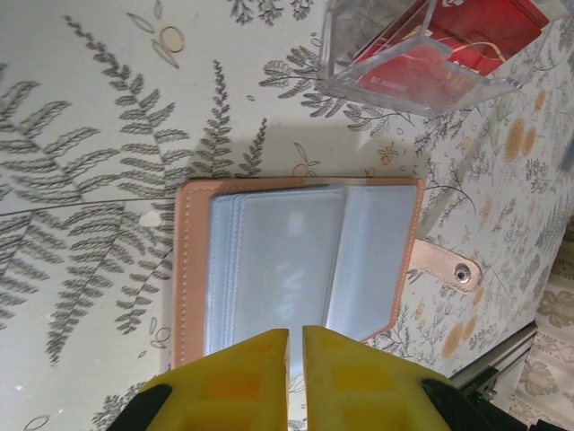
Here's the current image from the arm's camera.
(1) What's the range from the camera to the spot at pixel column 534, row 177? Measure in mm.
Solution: about 381 millimetres
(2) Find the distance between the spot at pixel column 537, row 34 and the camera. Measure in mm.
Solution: about 164 millimetres
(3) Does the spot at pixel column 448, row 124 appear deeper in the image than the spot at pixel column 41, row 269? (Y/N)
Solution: Y
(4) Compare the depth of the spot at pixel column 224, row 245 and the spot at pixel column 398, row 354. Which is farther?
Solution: the spot at pixel column 398, row 354
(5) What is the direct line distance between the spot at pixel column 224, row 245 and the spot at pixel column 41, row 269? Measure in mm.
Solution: about 57 millimetres
